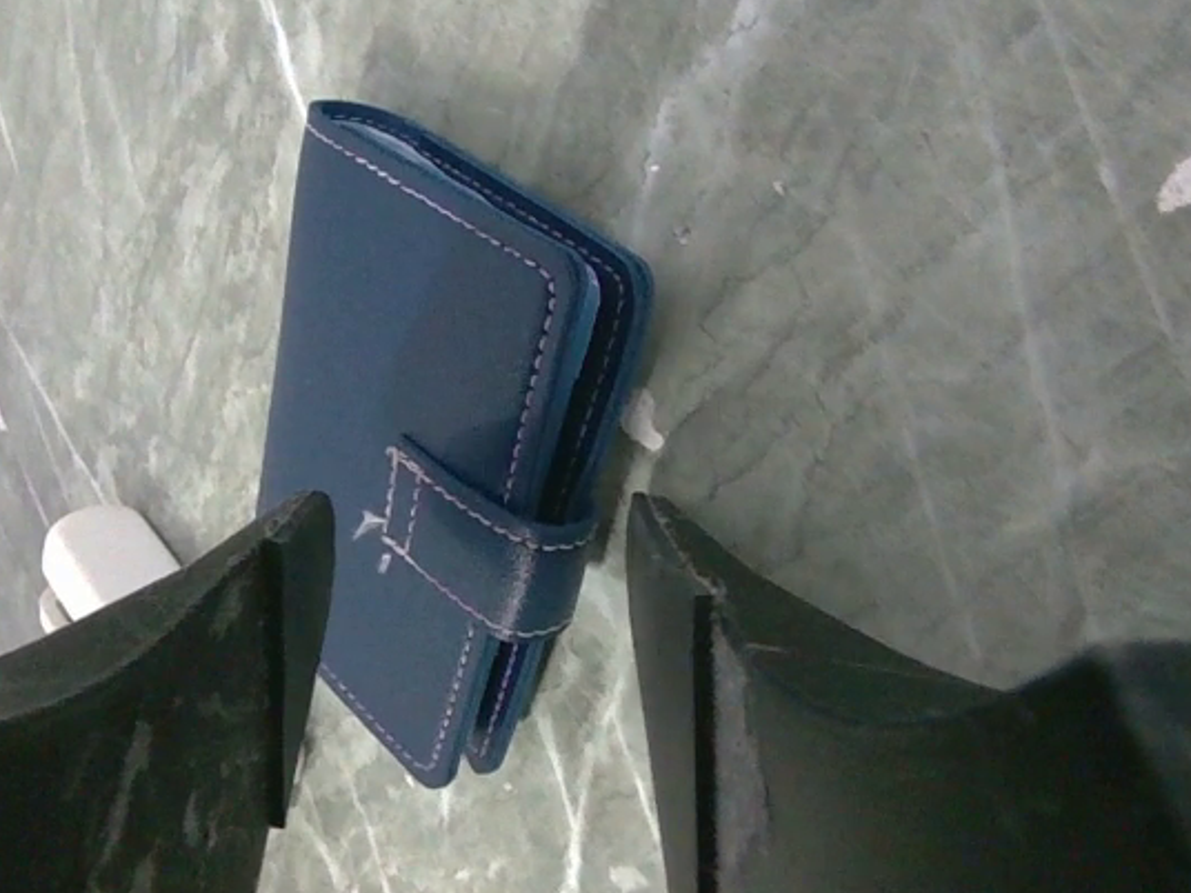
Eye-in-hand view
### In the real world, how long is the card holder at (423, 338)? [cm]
10.9

